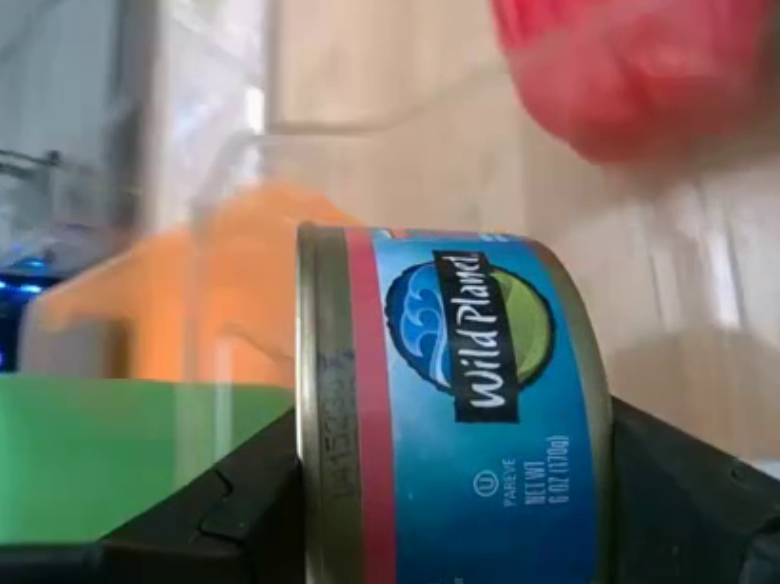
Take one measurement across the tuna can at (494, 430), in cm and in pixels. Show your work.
Real size ~ 4.2 cm
Endpoints: (297, 430), (609, 430)
Apparent size = 609 - 297 = 312 px
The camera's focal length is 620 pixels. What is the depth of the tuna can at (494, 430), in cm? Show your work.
Distance from the camera = focal length * real size / apparent size = 620 * 4.2 / 312 = 8.3 cm
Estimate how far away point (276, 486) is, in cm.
7.0
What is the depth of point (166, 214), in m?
0.407
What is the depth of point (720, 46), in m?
0.142
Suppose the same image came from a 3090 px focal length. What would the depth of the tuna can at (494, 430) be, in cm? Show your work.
Distance from the camera = focal length * real size / apparent size = 3090 * 4.2 / 312 = 41.6 cm
